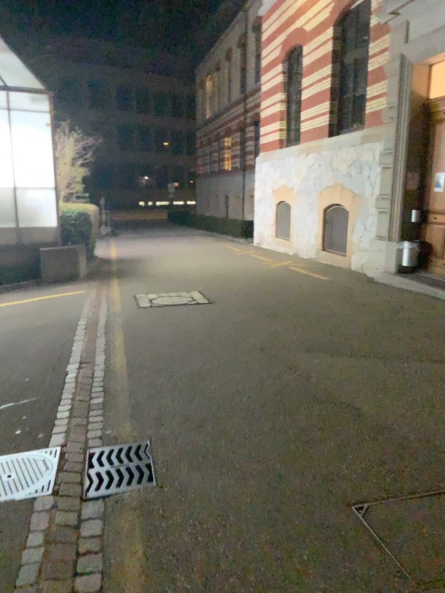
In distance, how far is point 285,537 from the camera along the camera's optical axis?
220cm

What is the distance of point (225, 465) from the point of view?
2.81m

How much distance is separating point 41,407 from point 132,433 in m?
0.83

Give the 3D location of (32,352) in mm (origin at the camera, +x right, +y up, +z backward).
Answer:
(-1865, -613, -4879)

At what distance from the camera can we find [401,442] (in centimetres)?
301

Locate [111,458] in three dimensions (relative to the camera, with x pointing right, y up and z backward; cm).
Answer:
(-65, -100, -293)

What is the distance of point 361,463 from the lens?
279 cm

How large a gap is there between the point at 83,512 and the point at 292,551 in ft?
3.40

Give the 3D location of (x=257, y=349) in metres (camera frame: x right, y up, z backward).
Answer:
(0.36, -0.60, -4.97)

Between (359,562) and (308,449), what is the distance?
0.94 metres

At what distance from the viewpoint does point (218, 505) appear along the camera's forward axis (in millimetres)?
2447

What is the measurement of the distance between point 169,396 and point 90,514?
1.46m

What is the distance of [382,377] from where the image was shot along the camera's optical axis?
4.07 meters

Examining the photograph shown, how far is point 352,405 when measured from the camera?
356 cm

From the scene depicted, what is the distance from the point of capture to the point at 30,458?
9.53 feet

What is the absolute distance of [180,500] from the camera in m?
2.50
